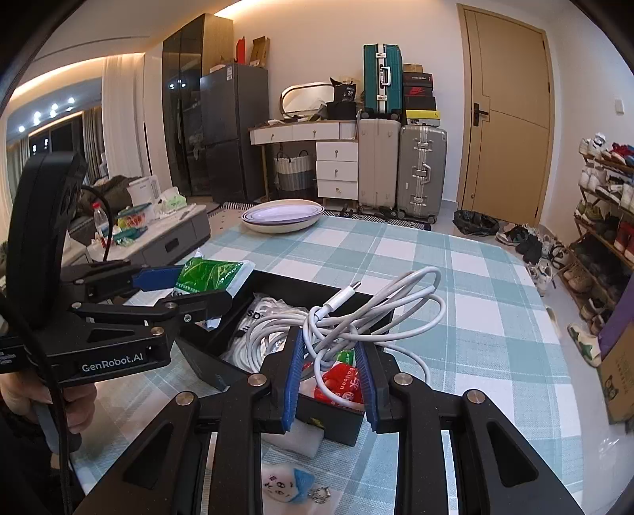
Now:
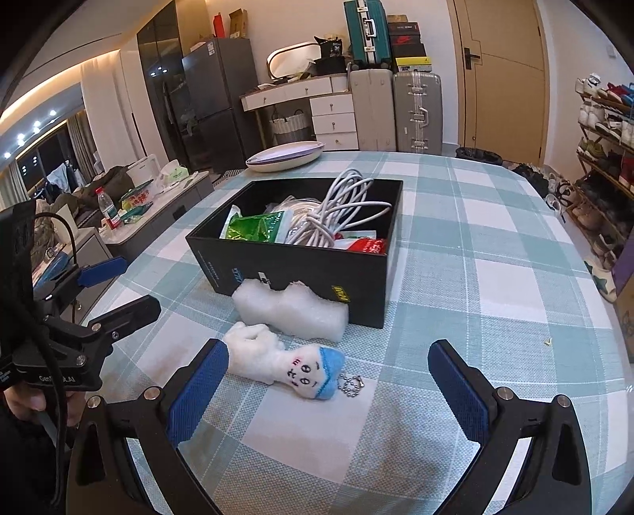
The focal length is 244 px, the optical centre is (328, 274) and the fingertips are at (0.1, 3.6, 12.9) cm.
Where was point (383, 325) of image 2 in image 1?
[355, 443]
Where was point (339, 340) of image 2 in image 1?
[313, 456]
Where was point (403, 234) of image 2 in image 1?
[389, 339]
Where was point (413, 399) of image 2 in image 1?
[373, 509]
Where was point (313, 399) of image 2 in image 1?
[285, 502]
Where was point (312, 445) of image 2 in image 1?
out of view
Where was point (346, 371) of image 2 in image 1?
[316, 483]
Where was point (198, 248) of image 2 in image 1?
[183, 346]
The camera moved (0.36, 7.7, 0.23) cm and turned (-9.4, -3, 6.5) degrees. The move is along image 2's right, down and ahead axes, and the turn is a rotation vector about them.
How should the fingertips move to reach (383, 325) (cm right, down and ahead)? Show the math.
In image 1: (355, 443)
Lens distortion: too large to triangulate
Depth by eye ≈ 20.7 cm
Right of the camera ≈ 4.9 cm
Down from the camera ≈ 4.5 cm
From the fingertips = (right, down, depth) - fingertips = (4.9, 4.5, 20.7) - (0.1, 3.6, 12.9) = (4.8, 0.9, 7.8) cm
Is that point where the fingertips would close? no
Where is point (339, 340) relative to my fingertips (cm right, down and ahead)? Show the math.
In image 1: (313, 456)
Lens distortion: too large to triangulate
Depth by eye ≈ 19.4 cm
Right of the camera ≈ 0.9 cm
Down from the camera ≈ 5.4 cm
From the fingertips = (right, down, depth) - fingertips = (0.9, 5.4, 19.4) - (0.1, 3.6, 12.9) = (0.8, 1.8, 6.5) cm
Is that point where the fingertips would close? no
